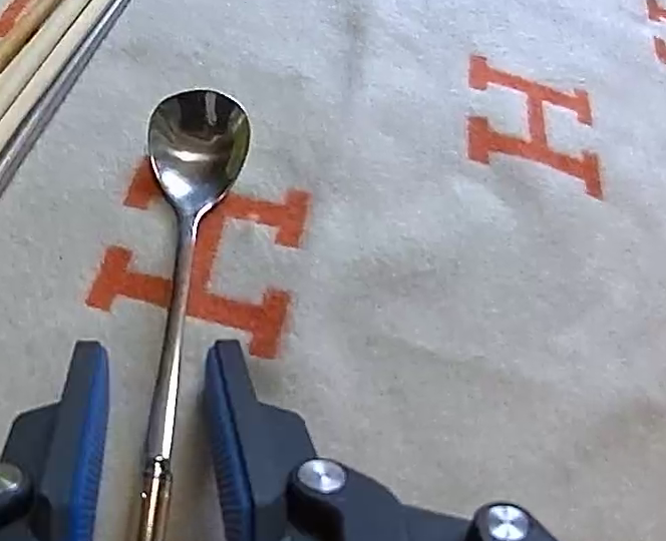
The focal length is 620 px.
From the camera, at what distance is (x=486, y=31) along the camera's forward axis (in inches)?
7.85

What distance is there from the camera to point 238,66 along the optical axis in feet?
0.567

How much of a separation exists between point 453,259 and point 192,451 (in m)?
0.078

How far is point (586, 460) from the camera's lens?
13.7cm

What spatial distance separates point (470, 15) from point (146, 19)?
0.113 metres

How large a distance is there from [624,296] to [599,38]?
0.357ft

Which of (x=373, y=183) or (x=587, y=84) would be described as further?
(x=587, y=84)

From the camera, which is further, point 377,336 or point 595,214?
point 595,214

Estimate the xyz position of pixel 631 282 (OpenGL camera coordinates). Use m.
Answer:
(0.087, -0.005, -0.162)

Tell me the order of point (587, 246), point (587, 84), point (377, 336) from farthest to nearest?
point (587, 84) → point (587, 246) → point (377, 336)

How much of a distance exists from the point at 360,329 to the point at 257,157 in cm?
5.3

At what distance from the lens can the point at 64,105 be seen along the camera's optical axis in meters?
0.156

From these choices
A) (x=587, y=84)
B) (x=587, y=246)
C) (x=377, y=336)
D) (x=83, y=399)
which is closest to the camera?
(x=83, y=399)

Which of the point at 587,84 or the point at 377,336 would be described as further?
the point at 587,84

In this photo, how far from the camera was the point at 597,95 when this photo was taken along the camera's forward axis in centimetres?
19.5

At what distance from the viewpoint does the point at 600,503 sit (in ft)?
0.435

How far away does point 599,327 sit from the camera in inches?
6.06

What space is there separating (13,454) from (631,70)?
230 mm

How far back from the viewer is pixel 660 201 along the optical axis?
0.586ft

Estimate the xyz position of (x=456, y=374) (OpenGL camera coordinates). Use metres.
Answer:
(0.030, -0.024, -0.141)

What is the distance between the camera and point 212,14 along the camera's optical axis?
18.2 centimetres

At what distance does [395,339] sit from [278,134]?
6.4 centimetres

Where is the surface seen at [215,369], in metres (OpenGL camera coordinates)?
(-0.022, -0.019, -0.114)
